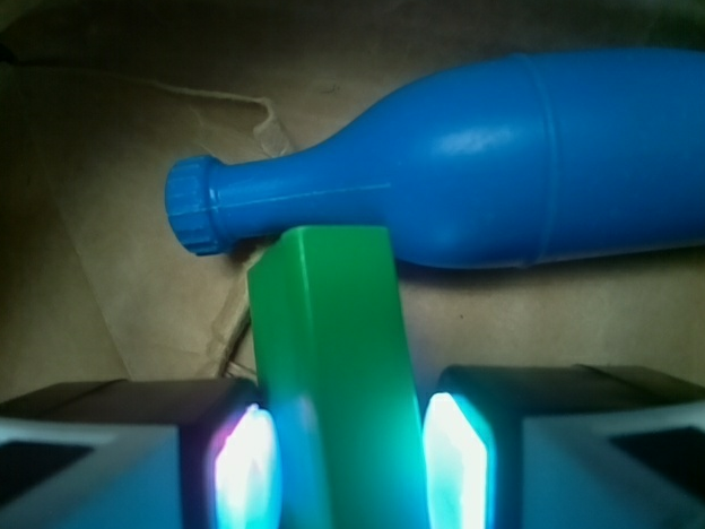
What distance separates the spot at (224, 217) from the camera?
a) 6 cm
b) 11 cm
a)
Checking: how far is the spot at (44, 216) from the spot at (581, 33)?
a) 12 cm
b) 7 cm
a)
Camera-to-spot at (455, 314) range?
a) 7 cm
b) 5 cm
a)
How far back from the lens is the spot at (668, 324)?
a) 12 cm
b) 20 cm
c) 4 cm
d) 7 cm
d)
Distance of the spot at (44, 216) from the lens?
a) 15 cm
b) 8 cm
b)
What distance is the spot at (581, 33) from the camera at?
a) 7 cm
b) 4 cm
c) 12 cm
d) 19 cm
a)
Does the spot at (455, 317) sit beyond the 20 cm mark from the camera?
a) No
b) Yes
a)
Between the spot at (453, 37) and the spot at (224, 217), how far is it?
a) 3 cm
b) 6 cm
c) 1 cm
b)
